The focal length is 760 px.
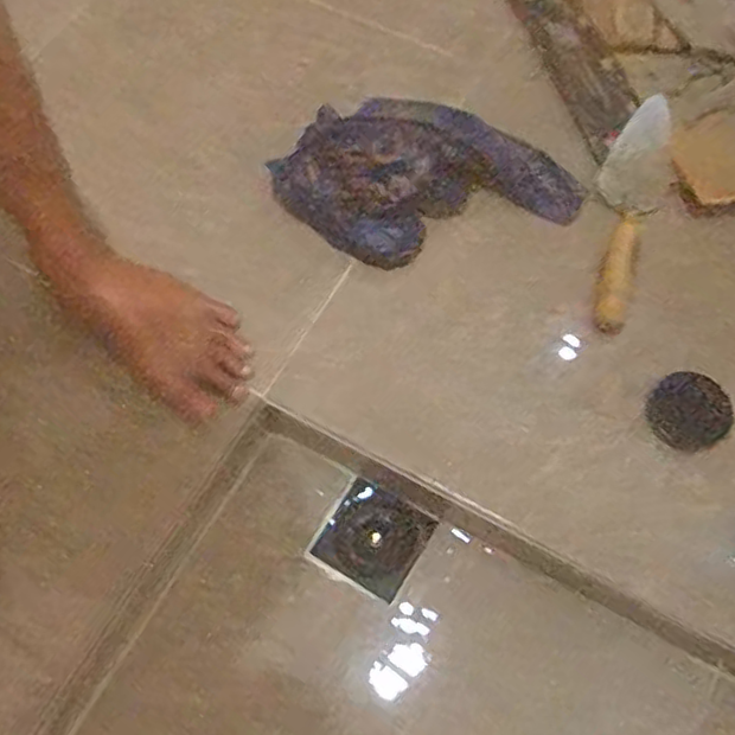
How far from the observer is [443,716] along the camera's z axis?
71.8 cm

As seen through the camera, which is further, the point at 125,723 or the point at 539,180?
the point at 539,180

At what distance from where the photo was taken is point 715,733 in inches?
27.14

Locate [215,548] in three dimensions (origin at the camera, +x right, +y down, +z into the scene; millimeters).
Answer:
(-154, 183, 768)

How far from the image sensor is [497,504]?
718 mm

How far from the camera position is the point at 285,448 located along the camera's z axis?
804 mm

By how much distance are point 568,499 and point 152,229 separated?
20.41 inches

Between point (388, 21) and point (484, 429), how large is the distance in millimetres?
567

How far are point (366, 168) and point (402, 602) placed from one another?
44.6cm

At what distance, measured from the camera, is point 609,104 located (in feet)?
2.910

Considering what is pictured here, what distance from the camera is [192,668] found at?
0.737 meters

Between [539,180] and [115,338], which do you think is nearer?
[115,338]

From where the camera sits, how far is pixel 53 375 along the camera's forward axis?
0.734m

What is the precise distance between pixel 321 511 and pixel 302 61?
1.776ft

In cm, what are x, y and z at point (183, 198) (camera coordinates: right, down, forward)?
(-20.5, -18.8, 84.6)

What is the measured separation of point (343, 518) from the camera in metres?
0.787

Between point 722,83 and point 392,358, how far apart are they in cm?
50.5

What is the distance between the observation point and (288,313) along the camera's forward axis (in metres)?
0.800

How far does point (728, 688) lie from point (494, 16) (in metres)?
0.806

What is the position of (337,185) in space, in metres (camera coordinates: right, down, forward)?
(-0.032, -0.194, 0.811)
